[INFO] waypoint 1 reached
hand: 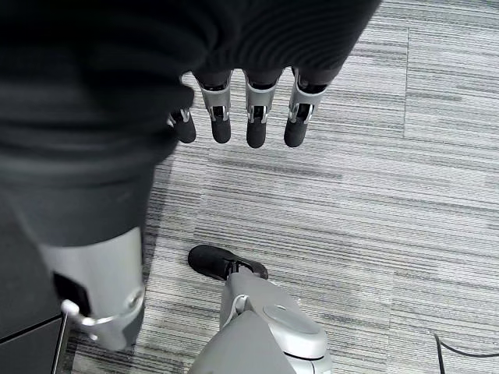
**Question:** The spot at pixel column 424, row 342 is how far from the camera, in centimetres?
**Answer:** Around 50.3 centimeters.

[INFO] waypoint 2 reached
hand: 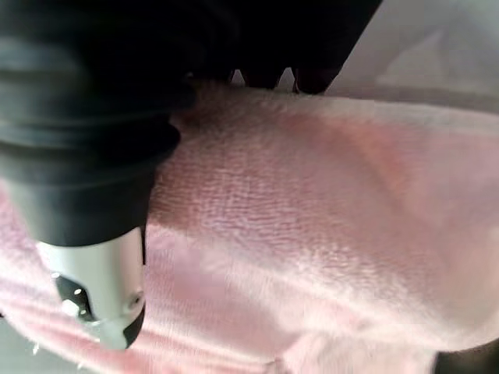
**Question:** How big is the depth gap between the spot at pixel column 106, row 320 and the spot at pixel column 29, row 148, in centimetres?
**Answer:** Around 2.9 centimeters.

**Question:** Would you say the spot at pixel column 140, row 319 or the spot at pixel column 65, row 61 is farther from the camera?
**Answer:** The spot at pixel column 140, row 319.

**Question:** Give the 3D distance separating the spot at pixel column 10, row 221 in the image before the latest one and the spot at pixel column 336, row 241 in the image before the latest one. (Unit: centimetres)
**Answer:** Around 54.6 centimeters.

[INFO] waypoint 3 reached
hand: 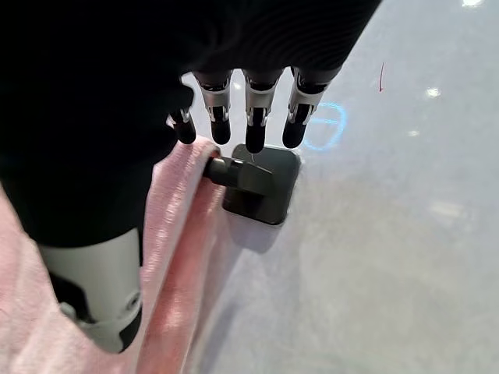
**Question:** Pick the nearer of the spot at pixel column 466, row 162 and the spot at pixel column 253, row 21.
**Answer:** The spot at pixel column 253, row 21.

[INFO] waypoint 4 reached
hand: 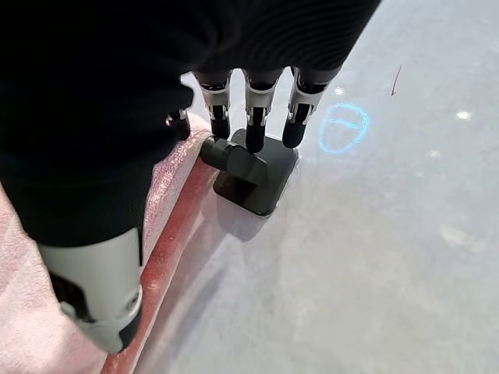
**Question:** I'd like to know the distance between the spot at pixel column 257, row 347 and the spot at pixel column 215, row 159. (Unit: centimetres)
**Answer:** Around 16.9 centimeters.

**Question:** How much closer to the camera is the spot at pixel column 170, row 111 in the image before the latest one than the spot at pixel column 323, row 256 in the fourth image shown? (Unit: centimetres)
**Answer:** 15.5 centimeters.

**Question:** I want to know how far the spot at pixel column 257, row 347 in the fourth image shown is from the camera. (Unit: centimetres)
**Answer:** Around 21.9 centimeters.

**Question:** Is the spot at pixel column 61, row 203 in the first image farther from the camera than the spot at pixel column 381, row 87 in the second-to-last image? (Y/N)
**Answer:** N.

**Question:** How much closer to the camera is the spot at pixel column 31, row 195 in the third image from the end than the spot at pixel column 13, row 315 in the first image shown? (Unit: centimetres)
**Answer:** 20.2 centimeters.

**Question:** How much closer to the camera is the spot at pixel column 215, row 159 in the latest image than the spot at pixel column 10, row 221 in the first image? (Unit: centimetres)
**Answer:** 6.9 centimeters.

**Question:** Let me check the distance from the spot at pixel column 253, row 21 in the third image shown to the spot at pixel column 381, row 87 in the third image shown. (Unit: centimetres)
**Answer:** Around 21.5 centimeters.

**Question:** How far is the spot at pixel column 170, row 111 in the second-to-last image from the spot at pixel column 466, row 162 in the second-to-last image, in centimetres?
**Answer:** Around 23.5 centimeters.

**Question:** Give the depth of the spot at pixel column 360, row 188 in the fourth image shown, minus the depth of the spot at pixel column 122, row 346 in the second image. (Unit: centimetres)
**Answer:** 11.1 centimeters.

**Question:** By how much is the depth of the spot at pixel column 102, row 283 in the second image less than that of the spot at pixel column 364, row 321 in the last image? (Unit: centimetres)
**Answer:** 10.9 centimeters.

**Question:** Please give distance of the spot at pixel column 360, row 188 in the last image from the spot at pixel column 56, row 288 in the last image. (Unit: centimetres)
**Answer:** Around 21.6 centimeters.

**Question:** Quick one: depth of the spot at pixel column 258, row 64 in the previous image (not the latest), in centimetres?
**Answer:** Around 8.5 centimeters.

